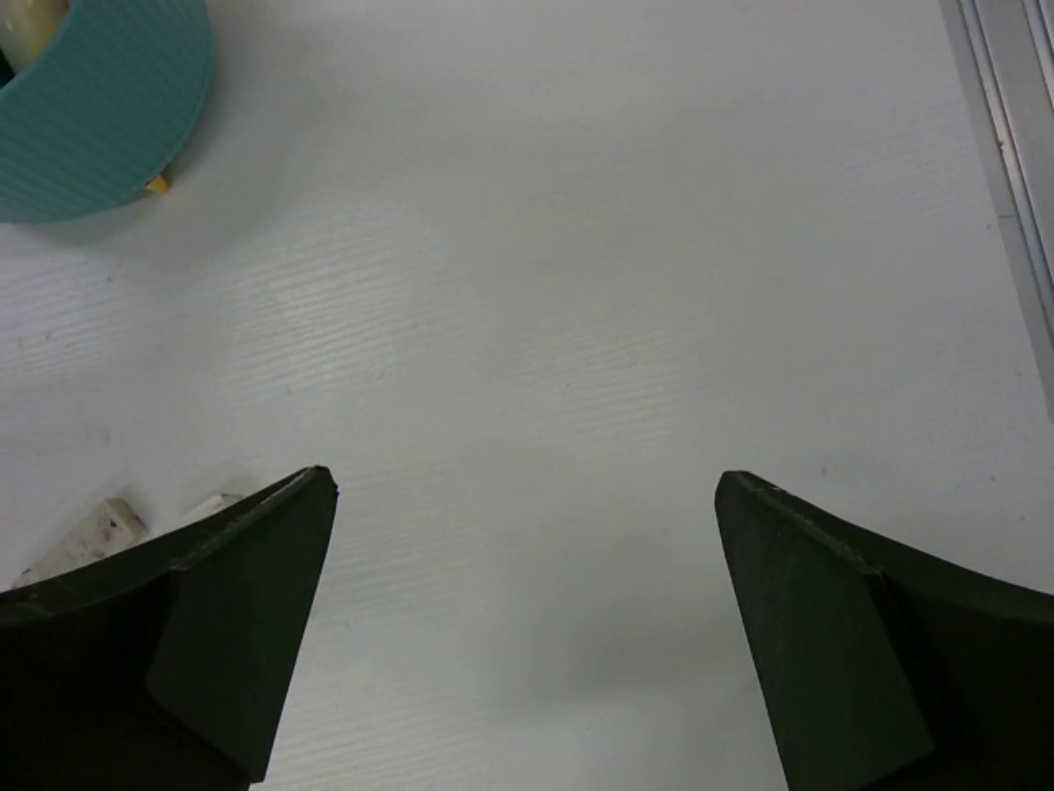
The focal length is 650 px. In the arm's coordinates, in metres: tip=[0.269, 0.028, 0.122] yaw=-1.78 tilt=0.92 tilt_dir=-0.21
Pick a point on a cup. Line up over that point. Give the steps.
Cup: at (99, 116)
Going straight down, the gripper lands at: (525, 463)
Error right in the picture ≈ -0.143 m
Error up in the picture ≈ 0.120 m
Picture right, in the arm's axes = (cos(yaw), sin(yaw)) = (cos(-1.78), sin(-1.78)) = (-0.208, -0.978)
Picture up, in the arm's axes = (-sin(yaw), cos(yaw)) = (0.978, -0.208)
Move = error right × picture right + error up × picture up = -0.143 × (-0.208, -0.978) + 0.120 × (0.978, -0.208) = (0.147, 0.115) m
New position = tip + move = (0.269, 0.028) + (0.147, 0.115) = (0.416, 0.143) m
Length of the move = √(0.147² + 0.115²) = 0.187 m
Lined up to begin with (within 0.02 m)? 0.187 ≥ 0.02, so no
